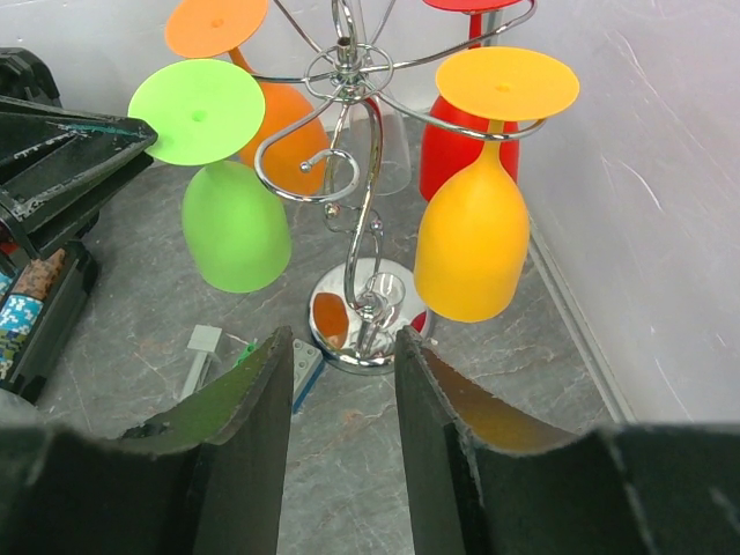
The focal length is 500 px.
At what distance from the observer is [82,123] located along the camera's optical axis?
0.233 meters

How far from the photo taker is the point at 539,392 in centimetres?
52.9

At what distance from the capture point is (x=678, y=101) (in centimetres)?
40.3

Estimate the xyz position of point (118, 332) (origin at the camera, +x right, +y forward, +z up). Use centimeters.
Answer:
(-30.0, 58.1, -6.6)

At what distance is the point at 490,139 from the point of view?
0.254 m

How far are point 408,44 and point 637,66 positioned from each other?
345 millimetres

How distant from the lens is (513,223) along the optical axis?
1.070ft

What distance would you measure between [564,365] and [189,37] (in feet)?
1.542

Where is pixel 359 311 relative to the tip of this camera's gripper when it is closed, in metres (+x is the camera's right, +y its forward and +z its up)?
(-0.005, 0.408, -0.021)

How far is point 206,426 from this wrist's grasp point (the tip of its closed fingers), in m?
0.076

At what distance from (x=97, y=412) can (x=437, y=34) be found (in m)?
0.645

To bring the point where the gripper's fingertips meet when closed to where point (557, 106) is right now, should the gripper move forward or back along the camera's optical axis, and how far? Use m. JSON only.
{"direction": "forward", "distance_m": 0.107}

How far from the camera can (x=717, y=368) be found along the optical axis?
0.417 metres

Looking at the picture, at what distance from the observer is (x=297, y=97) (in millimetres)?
414

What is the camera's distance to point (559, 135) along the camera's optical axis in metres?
0.588

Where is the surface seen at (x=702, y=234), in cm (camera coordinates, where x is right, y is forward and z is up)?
(26.3, 40.5, 3.4)

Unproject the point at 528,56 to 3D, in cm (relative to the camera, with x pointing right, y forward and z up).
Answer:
(9.0, 28.8, 12.6)

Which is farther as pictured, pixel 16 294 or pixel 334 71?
pixel 16 294

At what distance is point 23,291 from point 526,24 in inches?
26.03

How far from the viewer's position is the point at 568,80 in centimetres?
27.2

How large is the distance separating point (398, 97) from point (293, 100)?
0.390 meters

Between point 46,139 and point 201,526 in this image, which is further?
point 46,139

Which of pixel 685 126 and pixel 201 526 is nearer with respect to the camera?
pixel 201 526

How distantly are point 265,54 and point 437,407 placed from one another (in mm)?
681

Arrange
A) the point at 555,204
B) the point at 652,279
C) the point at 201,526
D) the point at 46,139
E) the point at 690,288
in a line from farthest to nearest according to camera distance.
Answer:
1. the point at 555,204
2. the point at 652,279
3. the point at 690,288
4. the point at 46,139
5. the point at 201,526

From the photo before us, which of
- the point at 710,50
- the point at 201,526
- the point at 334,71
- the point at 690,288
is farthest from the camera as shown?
the point at 690,288

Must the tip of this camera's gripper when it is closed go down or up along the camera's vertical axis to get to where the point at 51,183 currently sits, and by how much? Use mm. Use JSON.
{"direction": "up", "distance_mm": 60}
